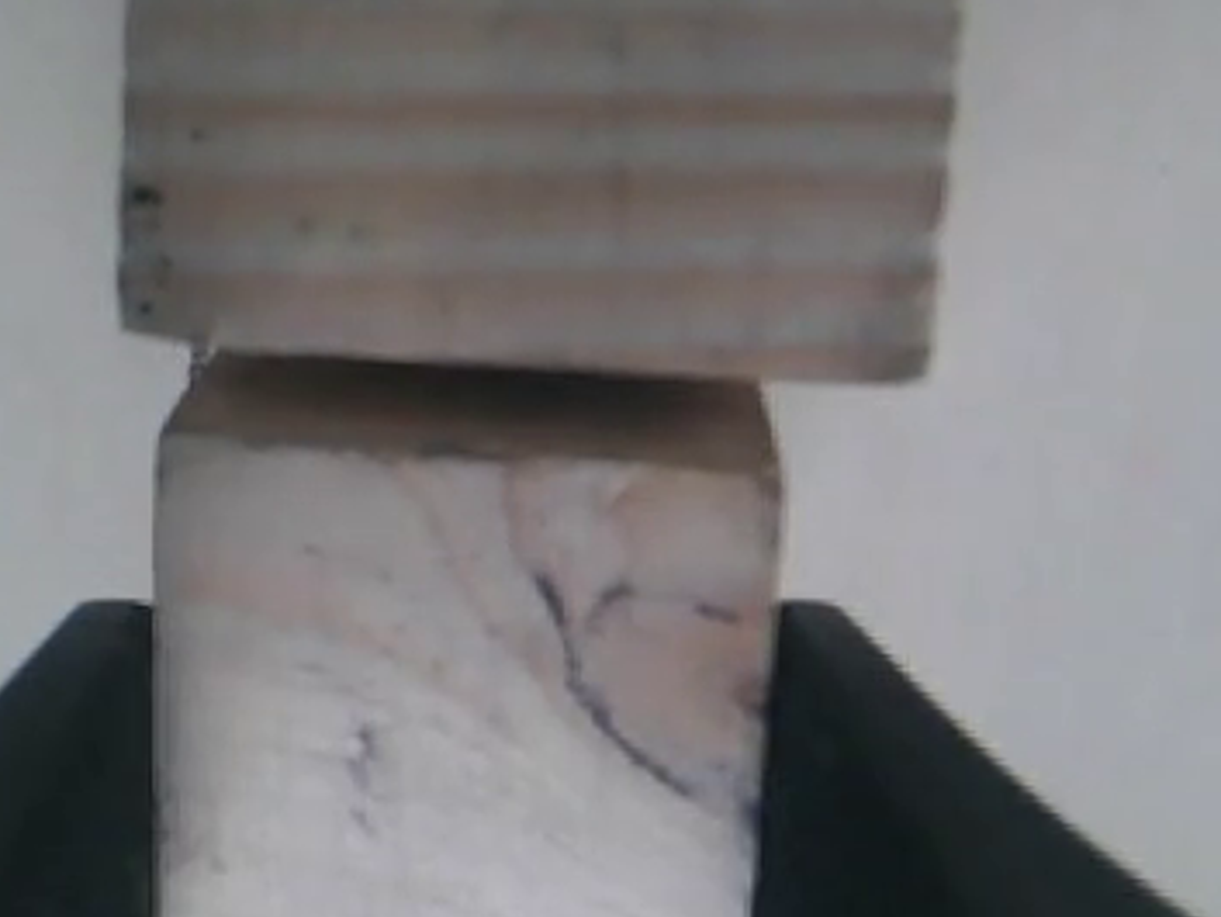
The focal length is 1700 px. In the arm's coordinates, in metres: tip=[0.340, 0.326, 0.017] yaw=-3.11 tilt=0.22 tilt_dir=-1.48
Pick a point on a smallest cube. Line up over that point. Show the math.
Smallest cube: pixel (465, 738)
Where the gripper would land: (440, 710)
Error right in the picture ≈ 0.001 m
Error up in the picture ≈ 0.010 m
Picture right, in the arm's axes = (cos(yaw), sin(yaw)) = (cos(-3.11), sin(-3.11)) = (-1.000, -0.032)
Picture up, in the arm's axes = (-sin(yaw), cos(yaw)) = (0.032, -1.000)
Move = error right * picture right + error up * picture up = 0.001 * (-1.000, -0.032) + 0.010 * (0.032, -1.000) = (-0.001, -0.010) m
Target = tip + move = (0.340, 0.326) + (-0.001, -0.010) = (0.339, 0.316) m
Distance to move = sqrt((-0.001)^2 + (-0.010)^2) = 0.010 m
Already lined up (within 0.02 m)? 0.010 < 0.02, so yes
